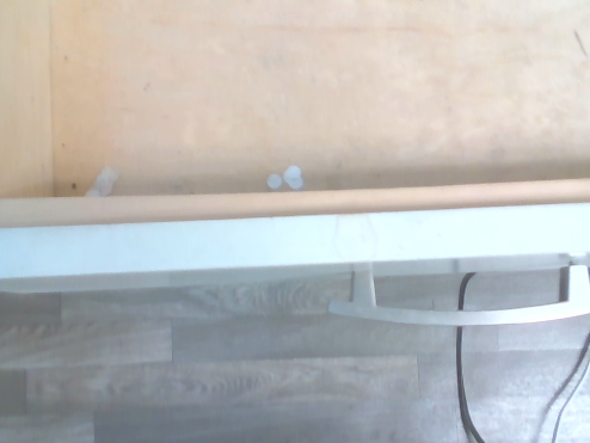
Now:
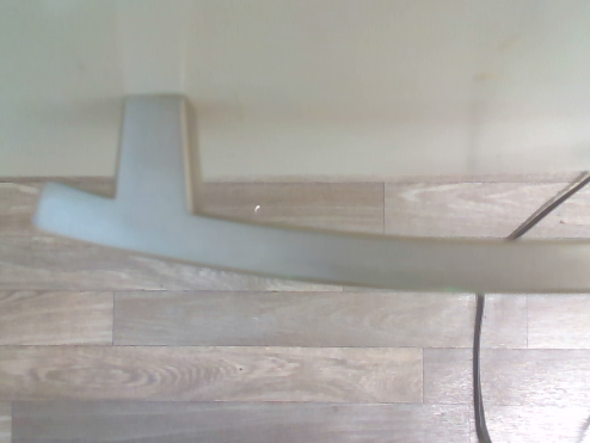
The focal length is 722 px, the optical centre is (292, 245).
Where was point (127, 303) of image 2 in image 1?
[182, 329]
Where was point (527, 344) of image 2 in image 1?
[498, 348]
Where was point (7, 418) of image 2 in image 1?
[90, 425]
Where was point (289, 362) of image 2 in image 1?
[313, 370]
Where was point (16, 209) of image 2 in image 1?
hidden
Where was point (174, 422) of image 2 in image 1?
[224, 422]
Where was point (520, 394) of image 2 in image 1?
[494, 388]
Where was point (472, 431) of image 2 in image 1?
[458, 419]
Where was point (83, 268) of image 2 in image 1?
[146, 302]
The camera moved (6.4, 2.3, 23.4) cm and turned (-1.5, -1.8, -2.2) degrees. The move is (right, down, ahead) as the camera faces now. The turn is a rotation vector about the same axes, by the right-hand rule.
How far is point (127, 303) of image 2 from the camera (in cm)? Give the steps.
Match in image 1: (182, 329)
Lens distortion: small
With the camera's turn undone = (182, 329) rotated by (1.5, 1.8, 2.2) degrees = (203, 306)
Shift in x = 203 − 127 = 76 px
Pixels from centre = 203 − 292 = -89 px
Depth = (focal length × move right − pixels from centre × move ahead) ÷ shift = (722 × 6.4 − (-89) × 23.4) ÷ 76 = (4620.8 − (-2082.6)) ÷ 76 = 6703.4 ÷ 76 = 88.2 cm
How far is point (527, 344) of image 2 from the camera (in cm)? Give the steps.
Match in image 1: (498, 348)
Lens distortion: small
With the camera's turn undone = (498, 348) rotated by (1.5, 1.8, 2.2) degrees = (518, 338)
Shift in x = 518 − 527 = -9 px, too small to triangulate
Estimated depth ≈ 85.3 cm
